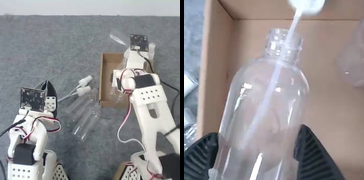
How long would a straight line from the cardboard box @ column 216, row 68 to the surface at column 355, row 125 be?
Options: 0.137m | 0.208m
0.137m
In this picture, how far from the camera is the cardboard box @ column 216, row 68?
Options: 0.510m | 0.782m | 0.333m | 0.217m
0.217m
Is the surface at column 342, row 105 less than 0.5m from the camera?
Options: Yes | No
Yes
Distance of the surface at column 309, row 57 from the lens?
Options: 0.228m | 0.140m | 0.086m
0.228m
